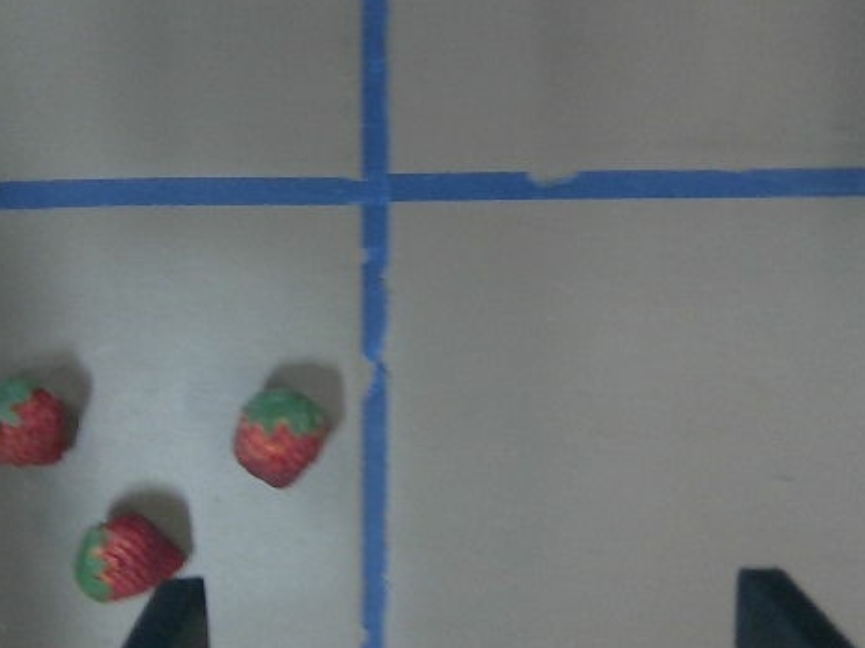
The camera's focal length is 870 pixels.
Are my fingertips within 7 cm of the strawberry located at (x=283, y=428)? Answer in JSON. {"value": false}
